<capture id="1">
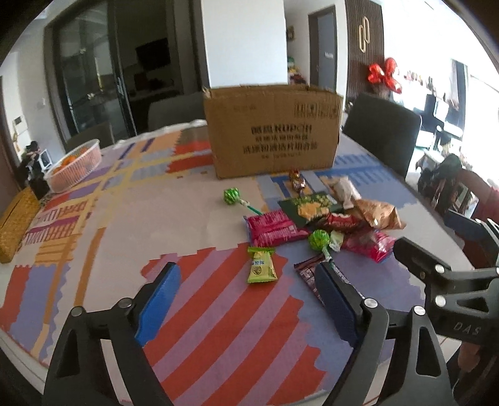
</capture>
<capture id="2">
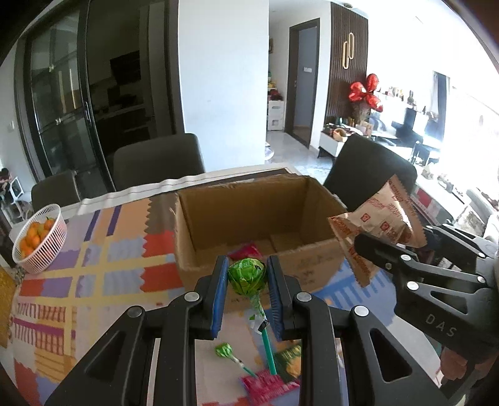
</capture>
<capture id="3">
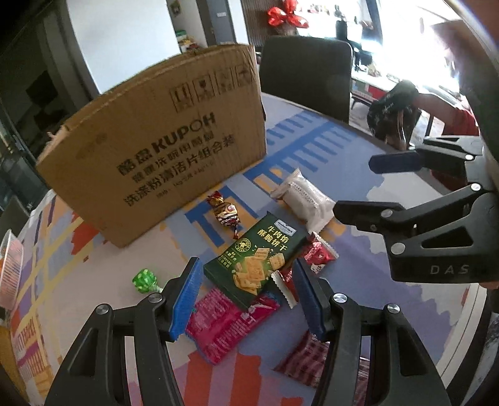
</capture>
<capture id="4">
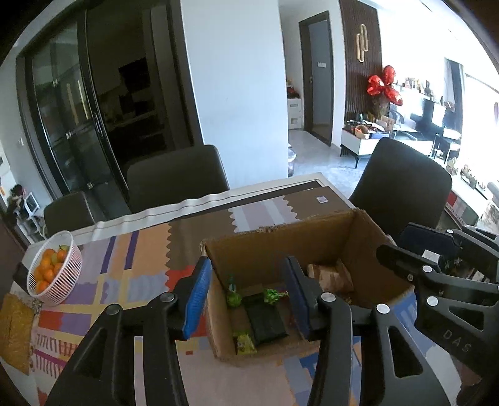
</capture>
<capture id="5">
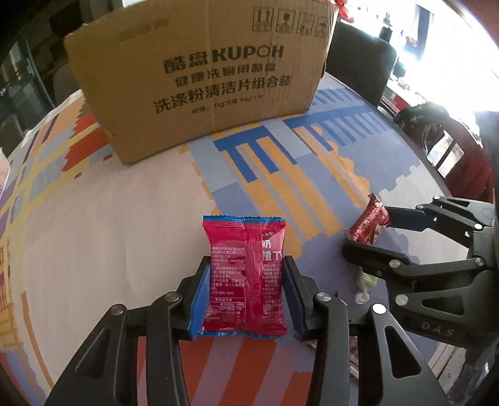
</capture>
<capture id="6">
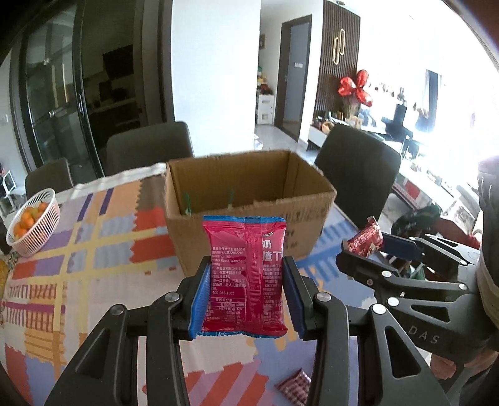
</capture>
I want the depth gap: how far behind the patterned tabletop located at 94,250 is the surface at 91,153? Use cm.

81.2cm

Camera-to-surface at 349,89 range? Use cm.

188.2cm

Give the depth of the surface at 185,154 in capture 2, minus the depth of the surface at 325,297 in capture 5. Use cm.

61.8cm

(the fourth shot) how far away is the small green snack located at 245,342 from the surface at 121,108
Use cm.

374.7cm

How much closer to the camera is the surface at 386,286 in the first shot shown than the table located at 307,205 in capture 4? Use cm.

33.0cm

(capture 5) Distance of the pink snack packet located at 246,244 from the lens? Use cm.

11.4cm

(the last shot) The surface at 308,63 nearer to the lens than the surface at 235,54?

no

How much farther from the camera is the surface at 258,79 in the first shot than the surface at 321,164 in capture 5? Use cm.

102.4cm

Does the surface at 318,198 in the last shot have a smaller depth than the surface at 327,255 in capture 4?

yes

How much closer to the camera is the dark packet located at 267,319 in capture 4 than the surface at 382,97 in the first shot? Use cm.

152.7cm

